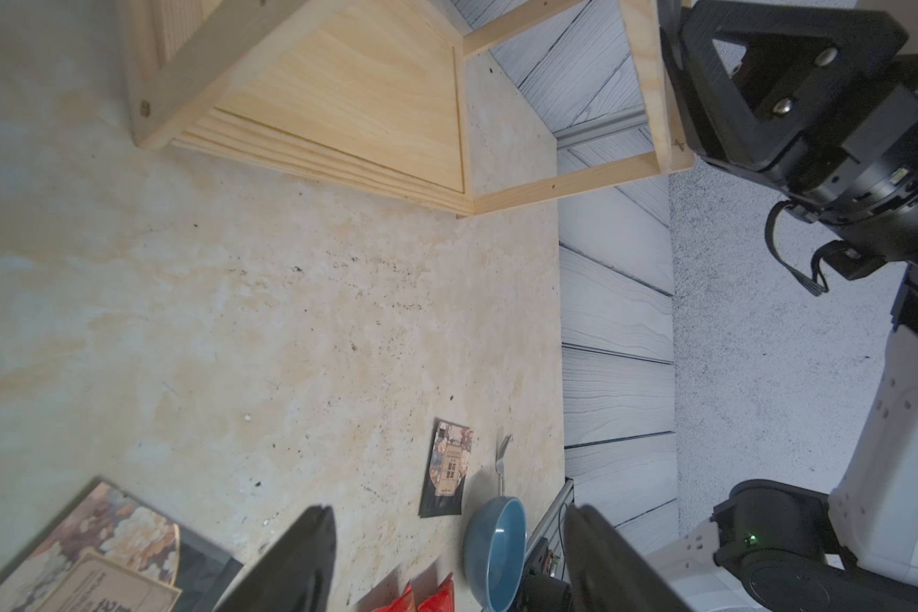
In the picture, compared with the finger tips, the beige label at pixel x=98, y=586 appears lower.
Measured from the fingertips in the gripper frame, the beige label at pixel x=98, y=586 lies 15.2 cm left, 8.3 cm down and 2.7 cm forward.
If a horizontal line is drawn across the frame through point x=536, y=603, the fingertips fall above it.
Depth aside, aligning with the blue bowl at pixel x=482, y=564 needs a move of 4.6 cm right and 31.5 cm down.
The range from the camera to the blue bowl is 38.7 cm.
